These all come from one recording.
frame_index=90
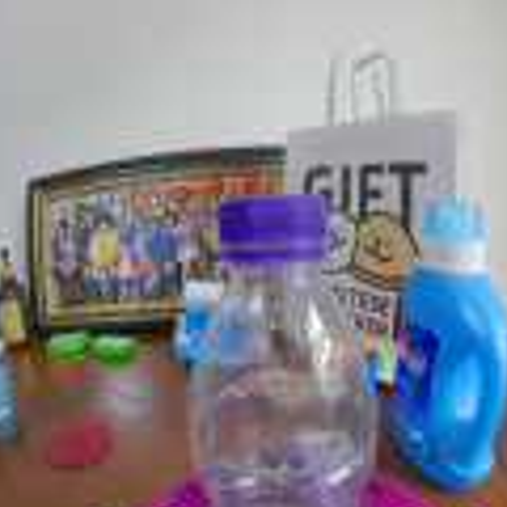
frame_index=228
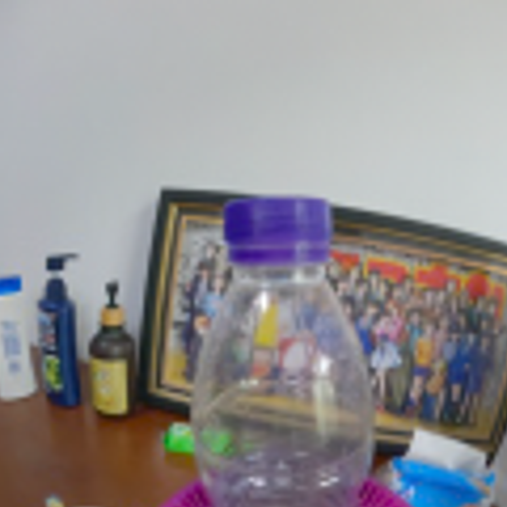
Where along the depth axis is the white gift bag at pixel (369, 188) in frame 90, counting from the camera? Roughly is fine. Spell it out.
forty-four centimetres

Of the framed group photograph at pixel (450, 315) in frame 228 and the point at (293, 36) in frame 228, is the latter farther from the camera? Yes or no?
yes

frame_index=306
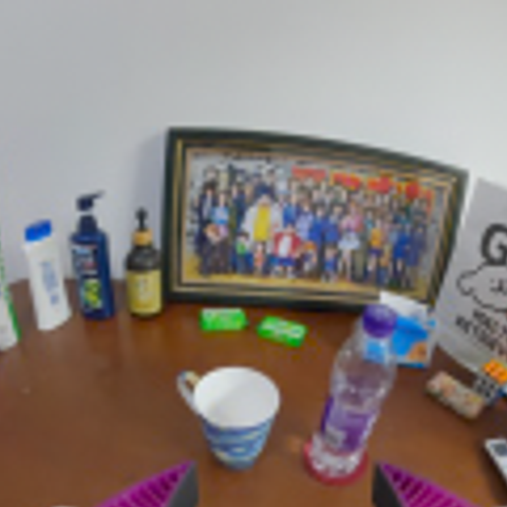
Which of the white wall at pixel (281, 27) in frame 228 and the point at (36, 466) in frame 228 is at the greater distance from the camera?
the white wall at pixel (281, 27) in frame 228

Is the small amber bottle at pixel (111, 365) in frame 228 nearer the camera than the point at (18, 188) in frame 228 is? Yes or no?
yes

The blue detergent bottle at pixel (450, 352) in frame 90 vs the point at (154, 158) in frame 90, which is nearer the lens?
the blue detergent bottle at pixel (450, 352) in frame 90

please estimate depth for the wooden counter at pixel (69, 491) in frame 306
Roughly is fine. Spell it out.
thirty-three centimetres

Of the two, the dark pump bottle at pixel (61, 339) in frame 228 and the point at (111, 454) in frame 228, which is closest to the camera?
the point at (111, 454) in frame 228

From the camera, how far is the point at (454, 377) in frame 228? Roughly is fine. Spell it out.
forty-six centimetres

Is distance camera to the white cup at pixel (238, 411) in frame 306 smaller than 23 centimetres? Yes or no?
no

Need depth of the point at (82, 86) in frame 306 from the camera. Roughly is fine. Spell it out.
sixty-six centimetres

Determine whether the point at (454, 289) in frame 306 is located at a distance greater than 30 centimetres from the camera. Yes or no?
yes

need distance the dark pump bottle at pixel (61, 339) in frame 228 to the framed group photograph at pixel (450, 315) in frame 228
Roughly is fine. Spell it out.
fifty-seven centimetres

